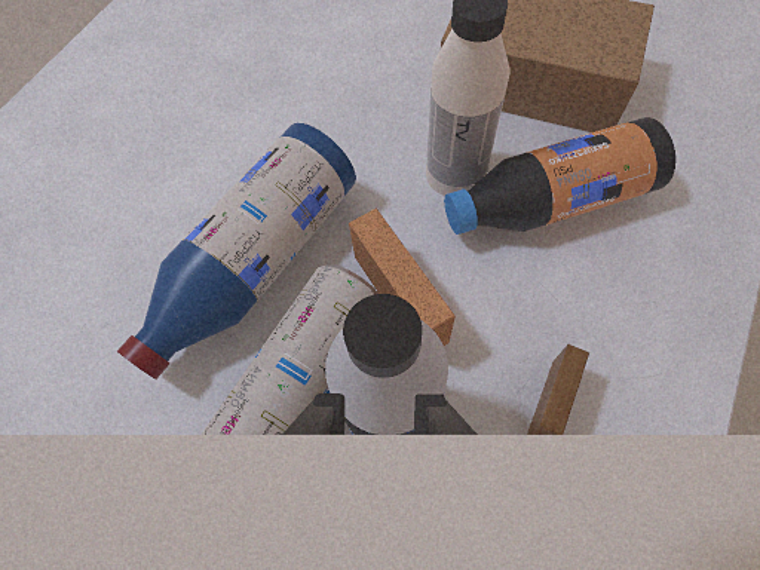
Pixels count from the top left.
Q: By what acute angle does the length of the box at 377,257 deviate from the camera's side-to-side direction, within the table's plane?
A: 59°
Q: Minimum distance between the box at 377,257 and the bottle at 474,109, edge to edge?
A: 2.6 in
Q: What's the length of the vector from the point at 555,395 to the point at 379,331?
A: 6.1 in
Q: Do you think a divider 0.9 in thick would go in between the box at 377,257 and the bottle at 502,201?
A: Yes
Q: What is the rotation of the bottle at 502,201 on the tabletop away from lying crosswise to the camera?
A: 18°
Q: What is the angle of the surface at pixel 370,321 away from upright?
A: 90°
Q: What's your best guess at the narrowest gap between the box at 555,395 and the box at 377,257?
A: 2.7 in
